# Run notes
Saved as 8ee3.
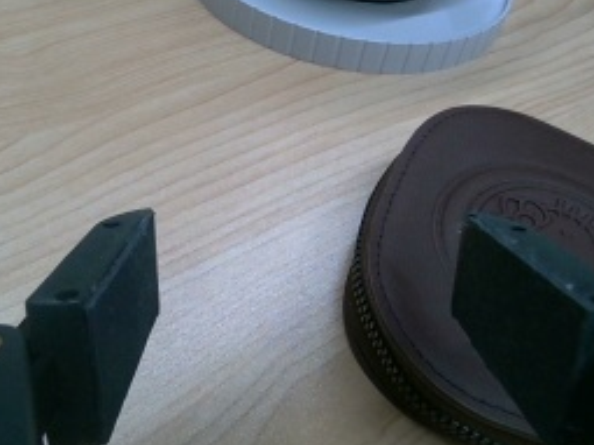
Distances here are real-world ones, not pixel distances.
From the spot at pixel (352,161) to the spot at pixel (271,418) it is 98 mm.
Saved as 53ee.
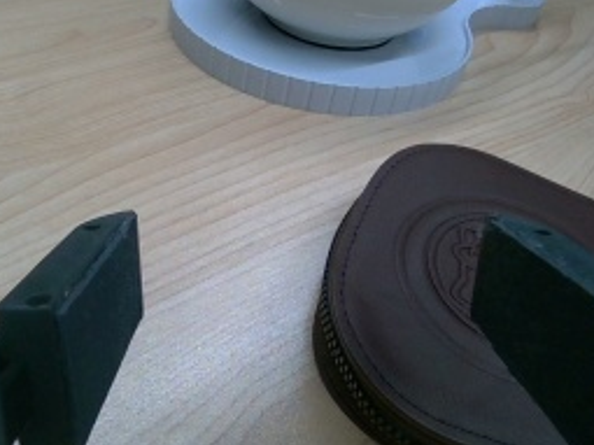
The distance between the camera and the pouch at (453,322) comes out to 135 mm.
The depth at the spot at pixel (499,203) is 167 mm.
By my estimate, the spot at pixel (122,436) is 123 mm from the camera.
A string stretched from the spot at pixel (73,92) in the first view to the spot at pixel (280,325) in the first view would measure 120 mm.
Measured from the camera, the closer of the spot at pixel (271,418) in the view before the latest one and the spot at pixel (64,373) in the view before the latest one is the spot at pixel (64,373) in the view before the latest one.
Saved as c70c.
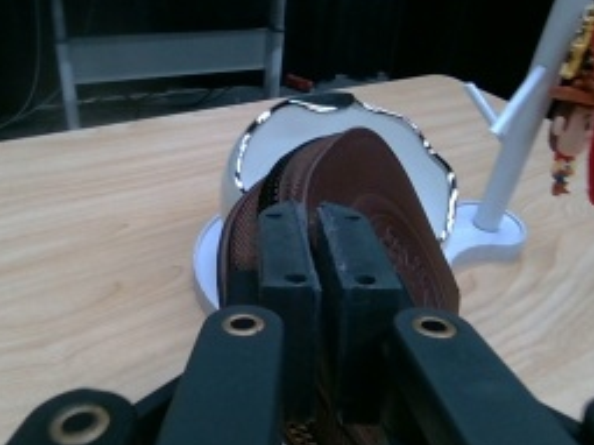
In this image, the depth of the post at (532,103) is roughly 329 mm.
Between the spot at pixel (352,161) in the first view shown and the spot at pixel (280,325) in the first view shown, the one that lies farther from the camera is the spot at pixel (352,161) in the first view shown.
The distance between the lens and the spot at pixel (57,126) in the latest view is 1798 mm.
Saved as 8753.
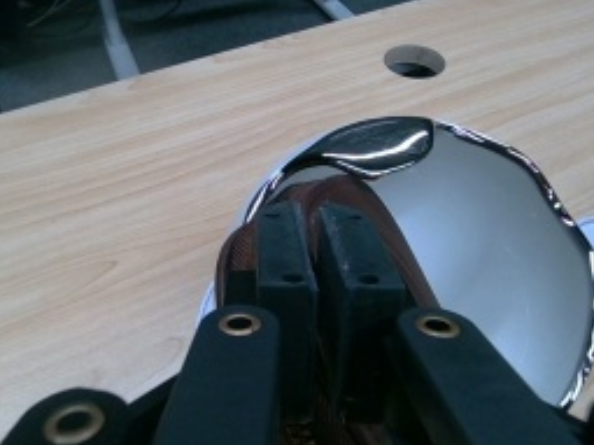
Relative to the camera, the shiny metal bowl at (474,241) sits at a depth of 216 mm.
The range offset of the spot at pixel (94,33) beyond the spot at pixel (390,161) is 1512 mm.
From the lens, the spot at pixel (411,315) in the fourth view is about 76 mm away.
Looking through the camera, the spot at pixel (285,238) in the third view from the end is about 178 mm away.
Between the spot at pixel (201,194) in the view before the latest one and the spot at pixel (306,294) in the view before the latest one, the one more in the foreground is the spot at pixel (306,294) in the view before the latest one.
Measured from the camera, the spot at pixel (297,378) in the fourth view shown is 82 mm away.
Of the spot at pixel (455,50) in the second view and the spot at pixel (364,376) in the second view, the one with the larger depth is the spot at pixel (455,50) in the second view.
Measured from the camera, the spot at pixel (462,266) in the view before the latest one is 375 mm away.
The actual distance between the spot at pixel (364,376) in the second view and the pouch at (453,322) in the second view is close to 30 mm.
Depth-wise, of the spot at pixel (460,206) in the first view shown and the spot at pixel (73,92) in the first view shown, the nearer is the spot at pixel (460,206) in the first view shown.
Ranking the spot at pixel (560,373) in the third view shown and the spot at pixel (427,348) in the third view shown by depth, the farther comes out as the spot at pixel (560,373) in the third view shown.
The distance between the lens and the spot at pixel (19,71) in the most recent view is 1534 mm.
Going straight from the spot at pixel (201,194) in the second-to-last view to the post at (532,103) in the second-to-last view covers 247 mm.
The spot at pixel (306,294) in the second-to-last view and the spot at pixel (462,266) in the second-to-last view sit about 319 mm from each other.
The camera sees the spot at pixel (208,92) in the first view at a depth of 199 mm.
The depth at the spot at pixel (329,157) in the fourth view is 169 mm.
